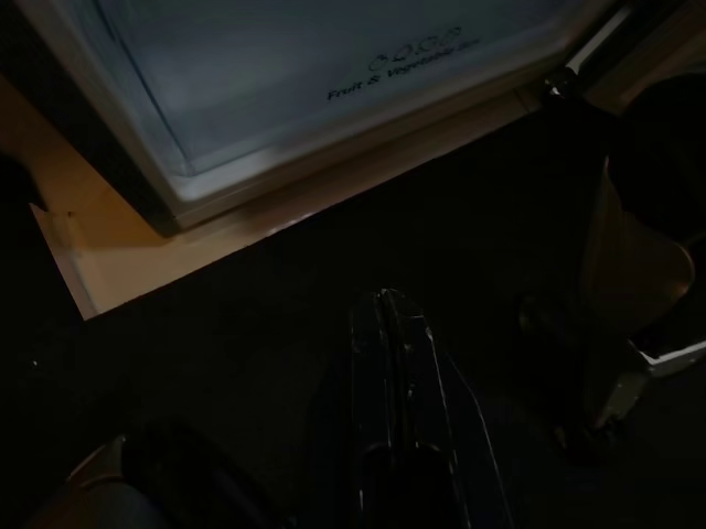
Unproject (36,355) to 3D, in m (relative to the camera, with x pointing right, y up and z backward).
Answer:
(-0.209, -0.060, -0.291)

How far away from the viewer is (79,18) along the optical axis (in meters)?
0.159

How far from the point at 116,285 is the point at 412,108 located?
0.804 ft

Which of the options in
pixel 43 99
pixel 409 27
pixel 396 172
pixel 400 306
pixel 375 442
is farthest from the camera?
pixel 396 172

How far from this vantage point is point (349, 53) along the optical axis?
25.9cm

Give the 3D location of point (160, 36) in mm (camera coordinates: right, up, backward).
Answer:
(-85, 98, -191)

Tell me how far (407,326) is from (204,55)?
18.7cm

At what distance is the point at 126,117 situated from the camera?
206 millimetres

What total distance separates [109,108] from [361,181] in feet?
0.646

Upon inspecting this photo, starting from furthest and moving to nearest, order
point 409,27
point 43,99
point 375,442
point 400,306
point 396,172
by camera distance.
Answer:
point 396,172, point 409,27, point 43,99, point 400,306, point 375,442

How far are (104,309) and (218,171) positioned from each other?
124 millimetres

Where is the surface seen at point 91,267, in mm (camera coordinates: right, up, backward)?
(-187, -2, -313)

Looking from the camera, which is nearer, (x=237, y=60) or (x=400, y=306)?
(x=400, y=306)

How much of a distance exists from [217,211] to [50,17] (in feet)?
0.580

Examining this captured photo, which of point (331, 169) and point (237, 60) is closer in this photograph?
point (237, 60)

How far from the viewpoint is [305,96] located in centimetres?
27.7

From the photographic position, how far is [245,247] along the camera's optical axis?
0.333m

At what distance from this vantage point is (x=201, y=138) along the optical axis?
268 millimetres

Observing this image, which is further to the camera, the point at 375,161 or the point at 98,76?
the point at 375,161

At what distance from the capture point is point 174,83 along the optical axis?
21.9cm

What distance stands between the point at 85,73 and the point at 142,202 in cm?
10.3

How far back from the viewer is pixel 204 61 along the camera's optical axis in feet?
0.704

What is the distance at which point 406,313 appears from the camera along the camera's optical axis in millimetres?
90
